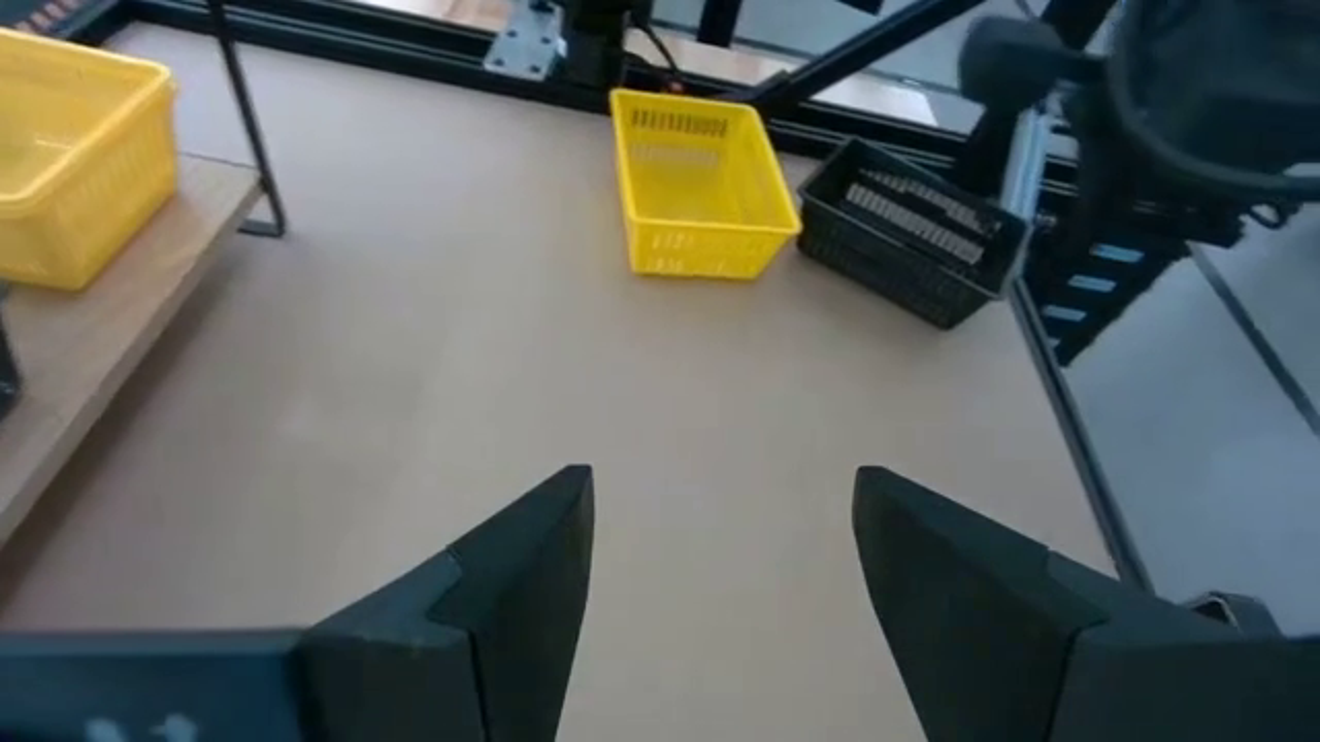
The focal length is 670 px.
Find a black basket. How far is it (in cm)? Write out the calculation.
Pixel: (914, 217)
Edge pixels: (806, 182), (1003, 286)
Apparent span = √((1003 - 806)² + (286 - 182)²) = 223 px
Actual span ≈ 16.9 cm
Depth = focal length × actual span / apparent span = 670 × 16.9 / 223 = 50.8 cm
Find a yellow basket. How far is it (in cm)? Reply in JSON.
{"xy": [704, 188], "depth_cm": 56.4}
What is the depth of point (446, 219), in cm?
47.5
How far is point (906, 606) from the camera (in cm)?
8.8
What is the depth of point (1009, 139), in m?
0.58
